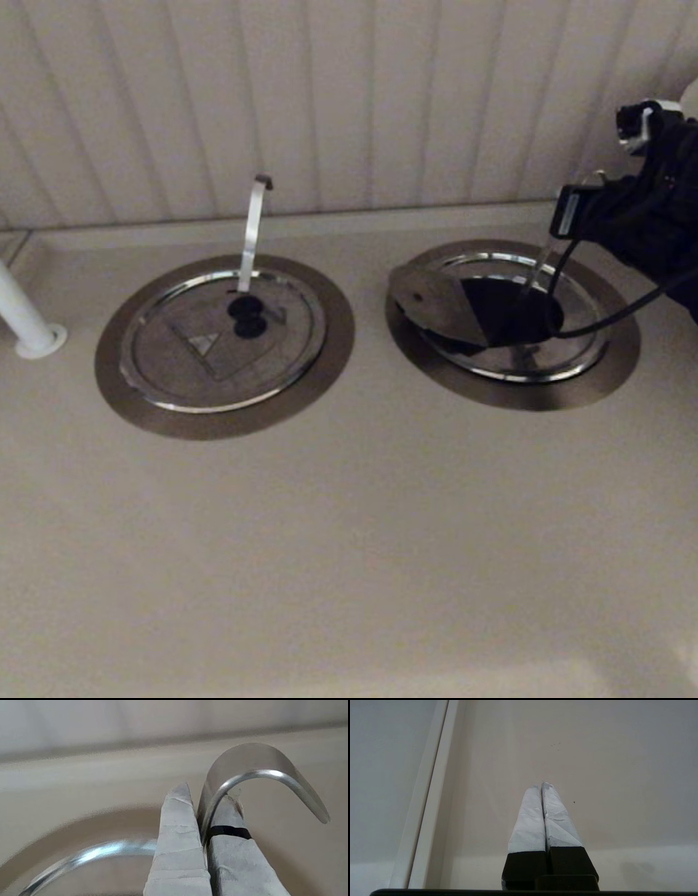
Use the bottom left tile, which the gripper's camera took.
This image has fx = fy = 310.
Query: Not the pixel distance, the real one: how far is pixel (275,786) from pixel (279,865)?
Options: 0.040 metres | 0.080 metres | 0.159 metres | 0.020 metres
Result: 0.080 metres
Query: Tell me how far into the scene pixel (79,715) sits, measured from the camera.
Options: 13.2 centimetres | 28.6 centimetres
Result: 28.6 centimetres
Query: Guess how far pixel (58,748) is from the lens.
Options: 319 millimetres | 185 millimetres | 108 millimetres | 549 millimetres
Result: 319 millimetres
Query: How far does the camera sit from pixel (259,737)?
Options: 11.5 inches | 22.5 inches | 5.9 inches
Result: 11.5 inches
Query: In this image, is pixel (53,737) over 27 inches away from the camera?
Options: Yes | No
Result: No
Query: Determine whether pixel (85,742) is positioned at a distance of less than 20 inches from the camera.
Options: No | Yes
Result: Yes
